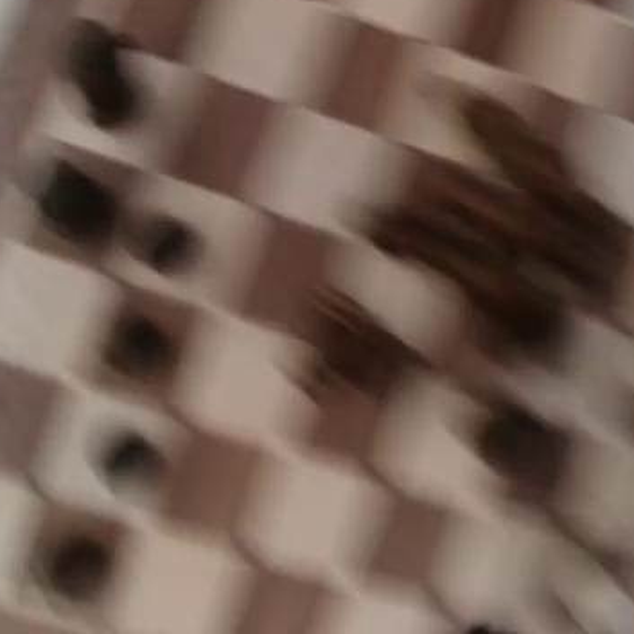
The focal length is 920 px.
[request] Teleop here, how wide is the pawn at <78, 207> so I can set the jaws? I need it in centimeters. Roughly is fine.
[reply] 2 centimeters
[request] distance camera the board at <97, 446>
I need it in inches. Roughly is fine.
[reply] 9 inches
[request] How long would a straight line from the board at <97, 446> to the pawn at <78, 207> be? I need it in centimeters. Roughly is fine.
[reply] 6 centimeters
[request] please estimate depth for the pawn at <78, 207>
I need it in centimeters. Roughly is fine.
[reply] 24 centimeters
